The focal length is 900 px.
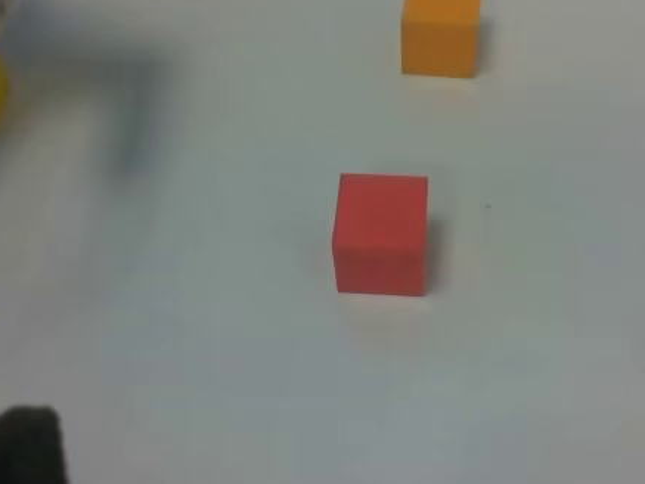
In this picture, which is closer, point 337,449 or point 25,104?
point 337,449

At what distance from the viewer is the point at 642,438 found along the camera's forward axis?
1.204 feet

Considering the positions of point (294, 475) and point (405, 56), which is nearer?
point (294, 475)

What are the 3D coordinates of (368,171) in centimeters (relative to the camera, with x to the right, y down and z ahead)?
(2.3, -3.6, 45.9)

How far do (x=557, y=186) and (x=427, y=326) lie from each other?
107mm

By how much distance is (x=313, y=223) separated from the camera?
1.443 feet

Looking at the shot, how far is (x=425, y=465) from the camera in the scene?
0.364 meters

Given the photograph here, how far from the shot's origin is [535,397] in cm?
38.0

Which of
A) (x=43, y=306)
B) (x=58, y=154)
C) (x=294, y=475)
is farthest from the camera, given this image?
(x=58, y=154)

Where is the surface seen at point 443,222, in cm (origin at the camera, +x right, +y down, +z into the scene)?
(5.9, -1.0, 43.7)

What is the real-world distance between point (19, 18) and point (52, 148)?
113 millimetres

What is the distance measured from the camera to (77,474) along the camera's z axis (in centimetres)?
36.8

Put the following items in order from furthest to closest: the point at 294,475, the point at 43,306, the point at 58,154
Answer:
the point at 58,154 → the point at 43,306 → the point at 294,475

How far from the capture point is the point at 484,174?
45.4 centimetres

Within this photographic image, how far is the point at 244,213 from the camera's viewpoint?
445mm

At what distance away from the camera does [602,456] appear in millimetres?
363

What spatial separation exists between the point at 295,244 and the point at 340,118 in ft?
0.284

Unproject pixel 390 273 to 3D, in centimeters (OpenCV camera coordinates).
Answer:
(3.0, 1.4, 39.8)

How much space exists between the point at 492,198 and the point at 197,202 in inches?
5.79

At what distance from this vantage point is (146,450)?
37.3 centimetres

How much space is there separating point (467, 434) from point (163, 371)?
0.435 feet

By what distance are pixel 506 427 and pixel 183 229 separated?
0.180 metres

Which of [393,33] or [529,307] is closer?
[529,307]
